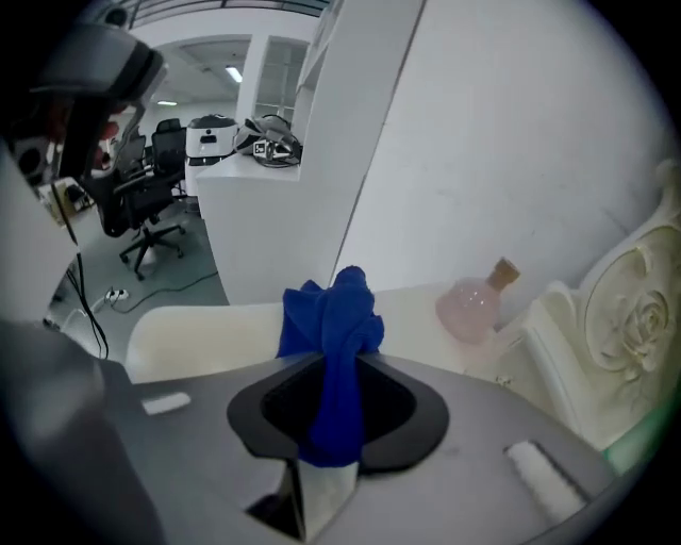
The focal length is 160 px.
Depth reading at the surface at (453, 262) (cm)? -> 29 centimeters
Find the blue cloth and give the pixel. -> (331, 318)
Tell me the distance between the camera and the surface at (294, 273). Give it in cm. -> 80 centimeters
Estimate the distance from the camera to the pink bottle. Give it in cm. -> 16 centimeters
